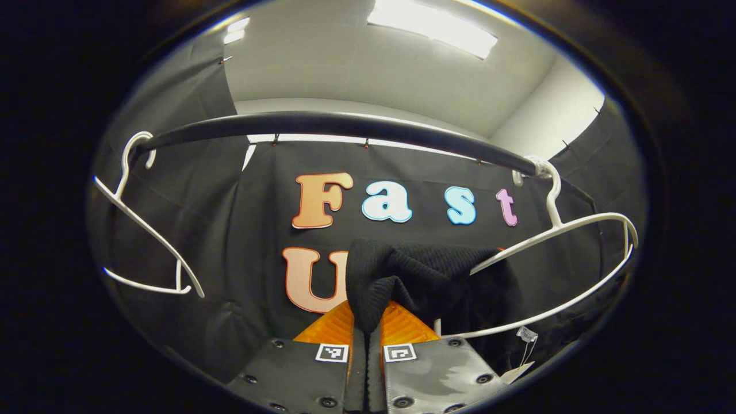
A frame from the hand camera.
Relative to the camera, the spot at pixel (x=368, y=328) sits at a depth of 9 cm.
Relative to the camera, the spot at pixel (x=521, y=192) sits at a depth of 90 cm.
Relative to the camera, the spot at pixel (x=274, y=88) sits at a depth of 149 cm.
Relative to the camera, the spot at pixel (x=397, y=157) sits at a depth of 107 cm.
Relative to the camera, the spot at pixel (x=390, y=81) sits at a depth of 162 cm.
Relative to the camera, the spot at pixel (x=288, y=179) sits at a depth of 86 cm.
